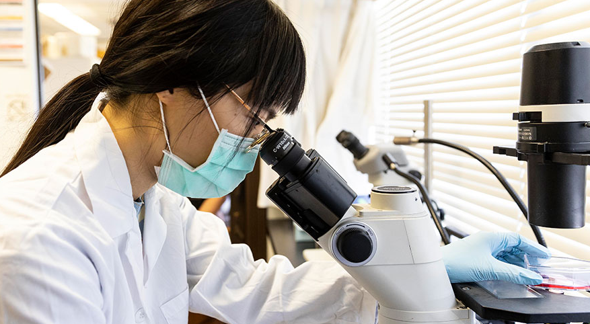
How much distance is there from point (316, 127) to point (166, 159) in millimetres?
1396

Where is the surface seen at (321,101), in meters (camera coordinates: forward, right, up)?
(2.27, 0.13, 0.30)

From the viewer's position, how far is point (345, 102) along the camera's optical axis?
7.28ft

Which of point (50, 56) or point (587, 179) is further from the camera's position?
point (50, 56)

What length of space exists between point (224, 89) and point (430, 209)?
0.59 metres

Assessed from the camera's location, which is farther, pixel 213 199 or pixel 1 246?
pixel 213 199

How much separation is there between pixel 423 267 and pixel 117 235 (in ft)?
1.81

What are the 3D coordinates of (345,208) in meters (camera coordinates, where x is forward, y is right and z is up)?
(0.73, 0.08, -0.07)

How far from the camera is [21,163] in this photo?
965 mm

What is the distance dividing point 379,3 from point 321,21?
29 centimetres

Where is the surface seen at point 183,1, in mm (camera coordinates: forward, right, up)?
(807, -197, 285)

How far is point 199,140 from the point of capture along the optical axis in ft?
2.98

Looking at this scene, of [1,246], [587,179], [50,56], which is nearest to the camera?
[1,246]

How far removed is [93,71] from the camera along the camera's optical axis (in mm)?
935

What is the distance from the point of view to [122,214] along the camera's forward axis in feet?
2.86

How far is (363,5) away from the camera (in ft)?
7.40

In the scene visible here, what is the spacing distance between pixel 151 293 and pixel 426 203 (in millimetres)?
708

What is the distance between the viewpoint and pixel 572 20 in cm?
102

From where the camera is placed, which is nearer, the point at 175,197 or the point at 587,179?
the point at 587,179

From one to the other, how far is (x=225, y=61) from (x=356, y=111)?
1524mm

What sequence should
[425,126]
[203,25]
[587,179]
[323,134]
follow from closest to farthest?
[203,25] → [587,179] → [425,126] → [323,134]

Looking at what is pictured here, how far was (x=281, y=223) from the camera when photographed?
2.39 m

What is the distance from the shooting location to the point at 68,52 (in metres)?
2.76
